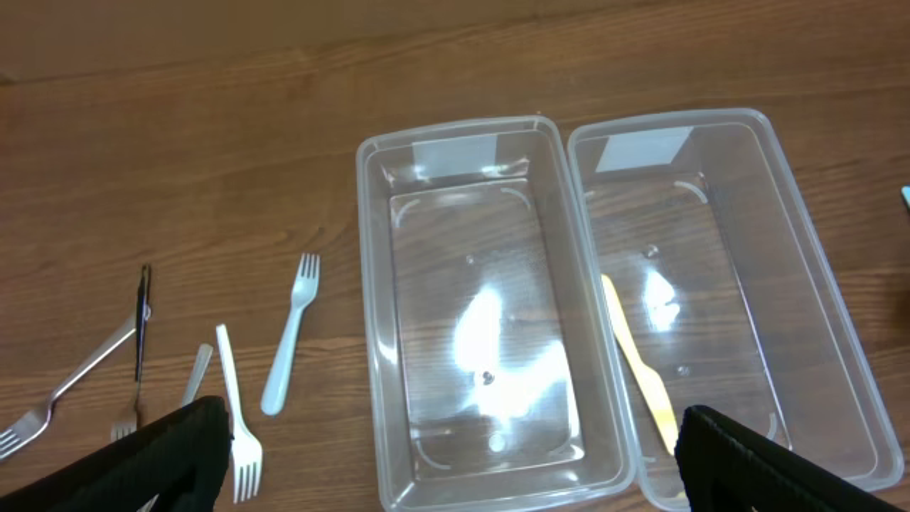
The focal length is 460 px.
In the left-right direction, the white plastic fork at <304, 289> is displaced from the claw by 15.6 centimeters to the left.
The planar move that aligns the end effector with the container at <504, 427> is 4.4 centimeters to the right and 25.9 centimeters down.
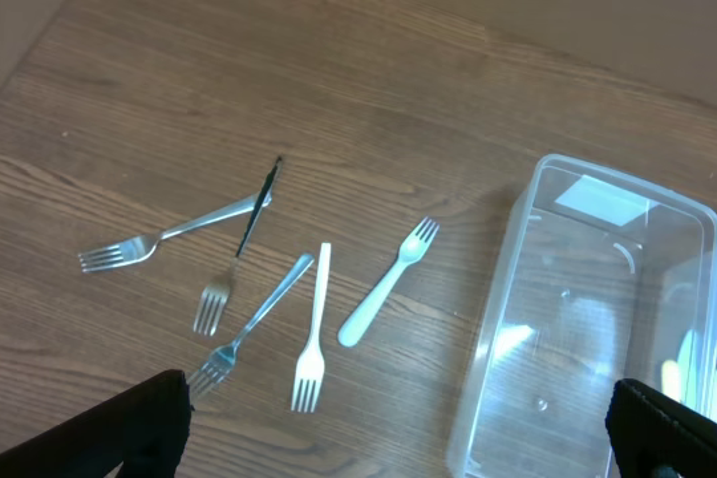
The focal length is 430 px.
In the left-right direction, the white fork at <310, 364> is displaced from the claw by 8.9 centimeters to the left.
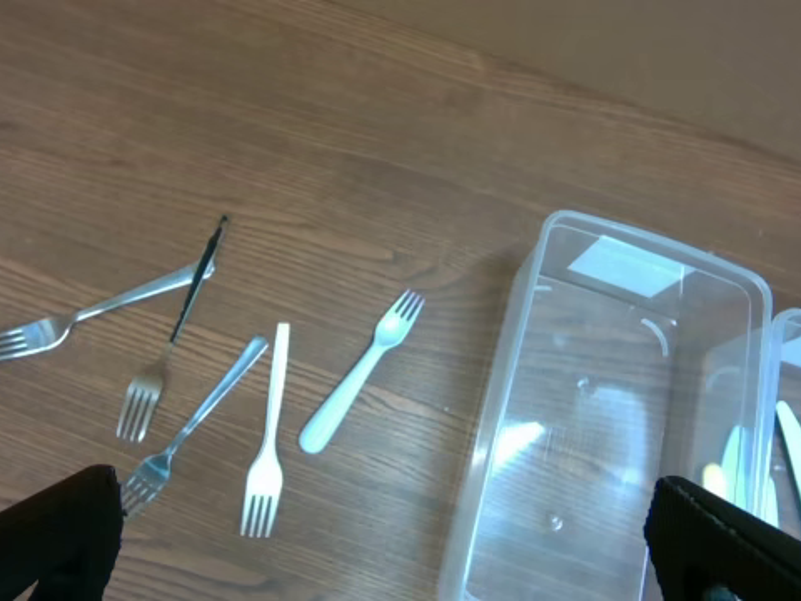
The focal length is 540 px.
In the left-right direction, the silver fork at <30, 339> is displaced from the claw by 28.8 centimeters to the left.
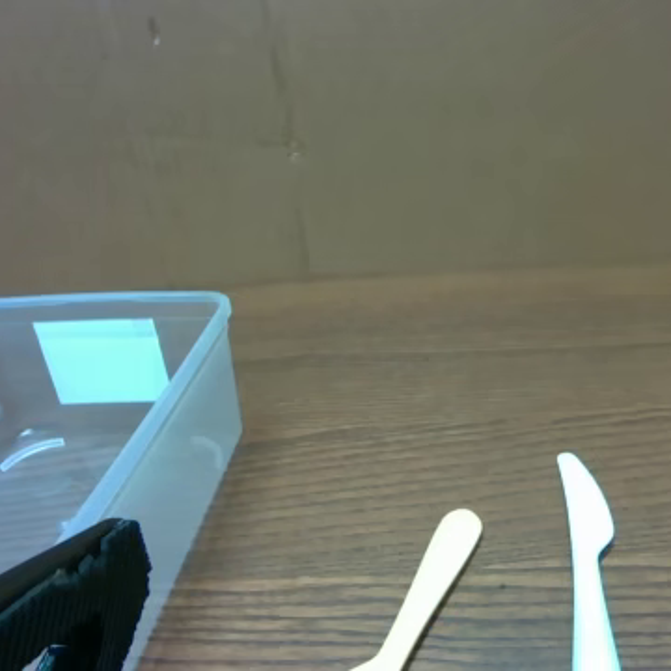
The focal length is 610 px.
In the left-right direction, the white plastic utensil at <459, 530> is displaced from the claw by 1.8 centimeters to the right.
